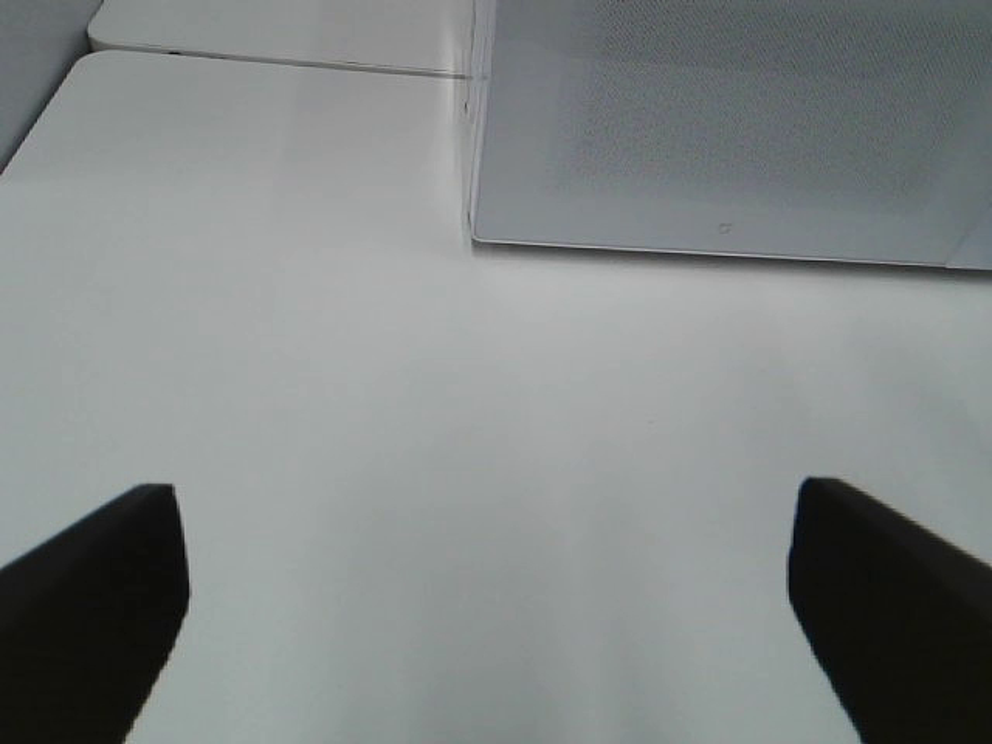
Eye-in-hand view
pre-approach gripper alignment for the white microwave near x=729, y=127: right by 14.6 cm, up by 2.7 cm
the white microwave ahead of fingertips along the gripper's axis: 37.0 cm
